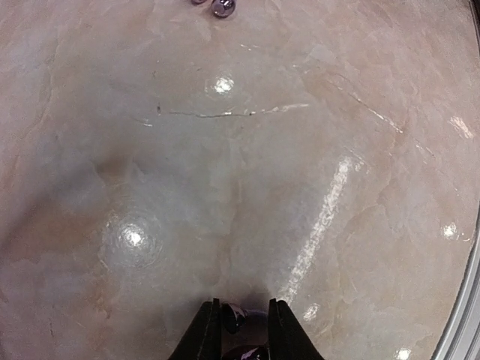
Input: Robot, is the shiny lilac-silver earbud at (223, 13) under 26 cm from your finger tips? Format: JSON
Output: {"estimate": true}
